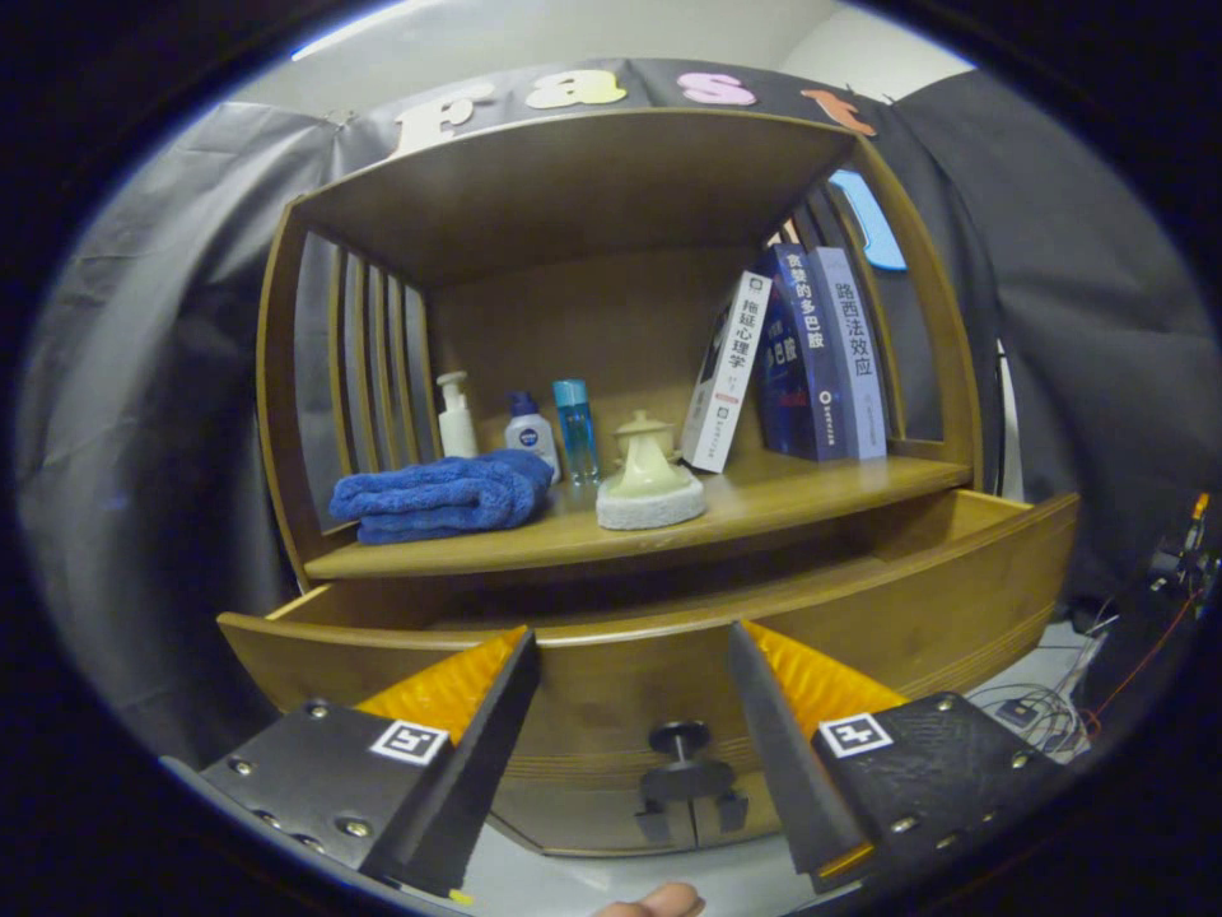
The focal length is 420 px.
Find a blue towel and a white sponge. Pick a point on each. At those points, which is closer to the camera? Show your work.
Blue towel: at (448, 498), depth ≈ 28.9 cm
White sponge: at (657, 511), depth ≈ 26.2 cm
Compare the depths: 26.2 < 28.9
Closer to the camera: white sponge
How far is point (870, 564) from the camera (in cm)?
37.3
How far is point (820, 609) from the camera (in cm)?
15.2
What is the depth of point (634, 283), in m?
0.563
